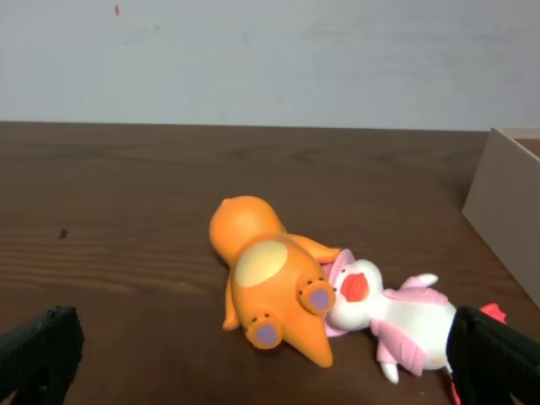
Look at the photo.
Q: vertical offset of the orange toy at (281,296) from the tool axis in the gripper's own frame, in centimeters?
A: Down: 9.6 centimeters.
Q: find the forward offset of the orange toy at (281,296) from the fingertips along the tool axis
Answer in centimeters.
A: Roughly 11.9 centimeters.
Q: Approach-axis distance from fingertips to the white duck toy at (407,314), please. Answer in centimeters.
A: Roughly 12.4 centimeters.
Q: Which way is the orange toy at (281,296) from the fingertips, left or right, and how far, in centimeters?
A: Right: 1.4 centimeters.
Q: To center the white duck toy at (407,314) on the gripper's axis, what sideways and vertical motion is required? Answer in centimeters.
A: Right: 9.9 centimeters and down: 11.5 centimeters.
